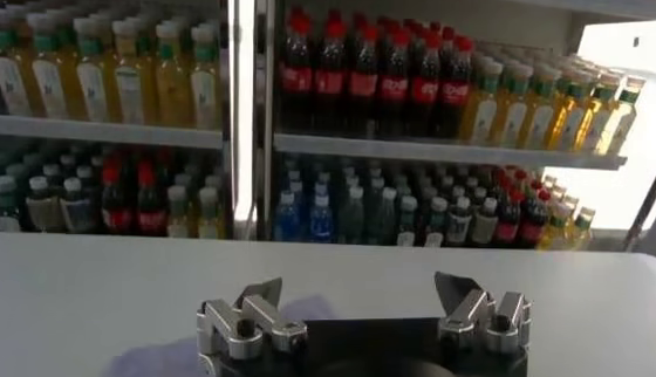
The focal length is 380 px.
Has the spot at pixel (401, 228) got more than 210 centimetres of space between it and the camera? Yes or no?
No.
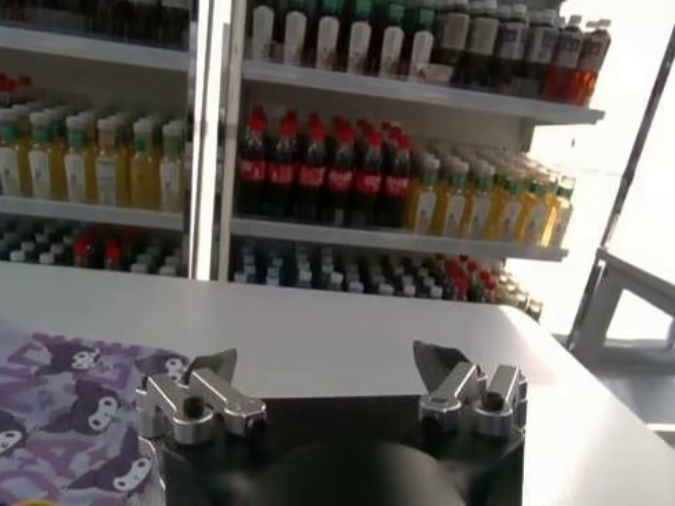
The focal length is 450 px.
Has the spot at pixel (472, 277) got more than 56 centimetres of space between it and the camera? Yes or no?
Yes.
